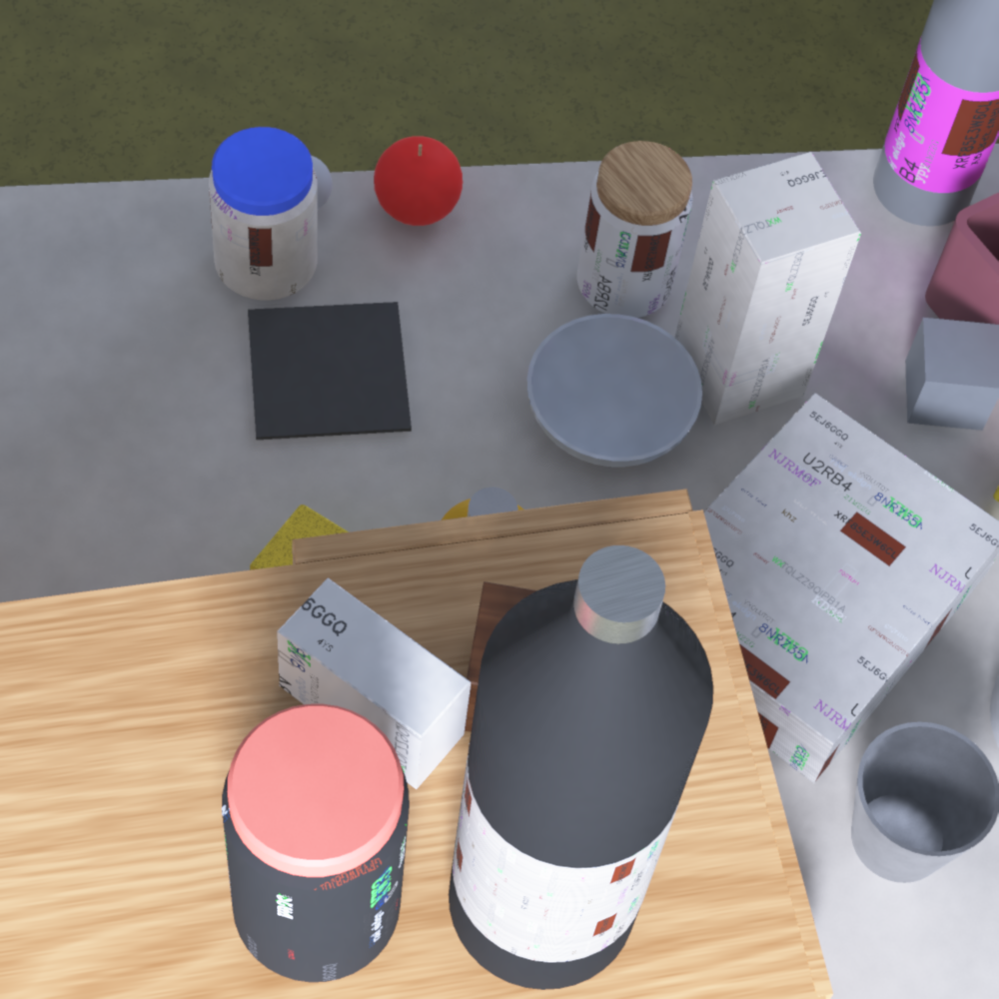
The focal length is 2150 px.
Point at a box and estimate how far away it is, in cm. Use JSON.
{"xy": [374, 676], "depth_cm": 98.7}
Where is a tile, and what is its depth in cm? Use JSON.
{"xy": [328, 371], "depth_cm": 150.4}
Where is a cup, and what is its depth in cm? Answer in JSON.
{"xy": [921, 800], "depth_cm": 136.8}
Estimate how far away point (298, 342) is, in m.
1.515
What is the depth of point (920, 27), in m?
2.531
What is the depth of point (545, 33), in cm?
248.5
